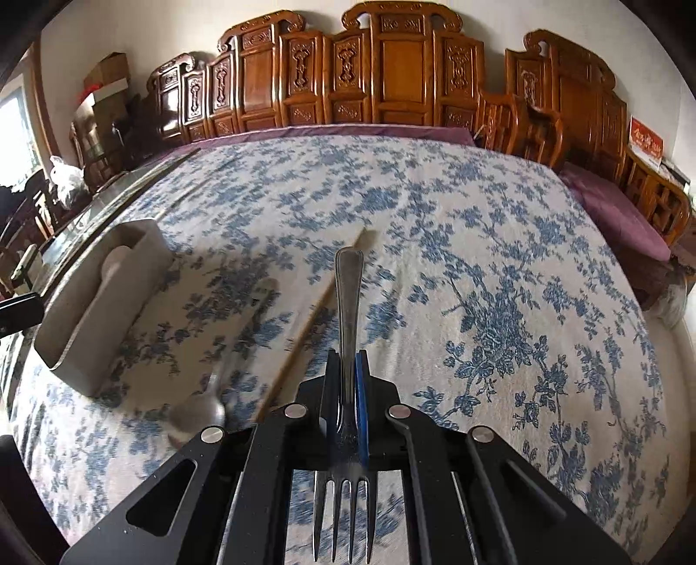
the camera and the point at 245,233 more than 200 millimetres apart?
Yes.
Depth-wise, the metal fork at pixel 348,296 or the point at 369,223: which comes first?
metal fork at pixel 348,296
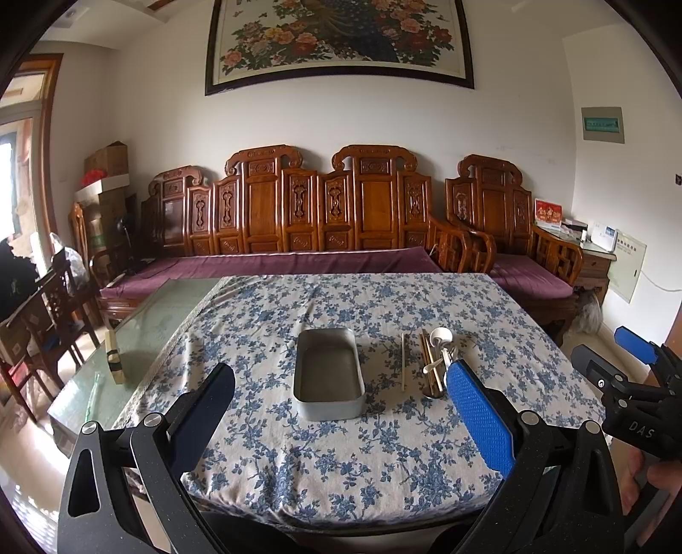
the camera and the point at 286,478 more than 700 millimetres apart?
No.
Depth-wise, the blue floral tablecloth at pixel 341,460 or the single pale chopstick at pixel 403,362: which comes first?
blue floral tablecloth
